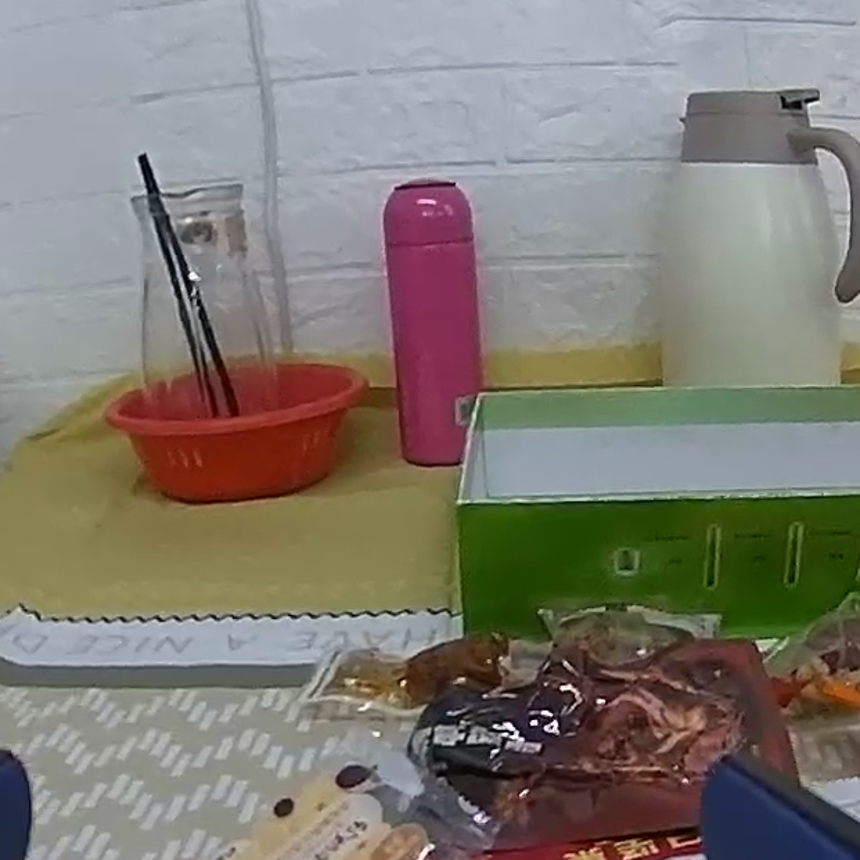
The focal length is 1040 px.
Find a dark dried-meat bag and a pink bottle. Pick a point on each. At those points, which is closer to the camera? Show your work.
Dark dried-meat bag: at (587, 724), depth ≈ 33.9 cm
Pink bottle: at (432, 326), depth ≈ 71.5 cm
Comparison: 33.9 < 71.5
Closer to the camera: dark dried-meat bag
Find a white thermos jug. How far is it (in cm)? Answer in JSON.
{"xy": [759, 256], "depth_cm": 64.0}
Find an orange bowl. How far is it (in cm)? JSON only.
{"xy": [231, 428], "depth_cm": 64.8}
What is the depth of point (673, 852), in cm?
27.7
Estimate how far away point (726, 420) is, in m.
0.618
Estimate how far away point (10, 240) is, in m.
0.818
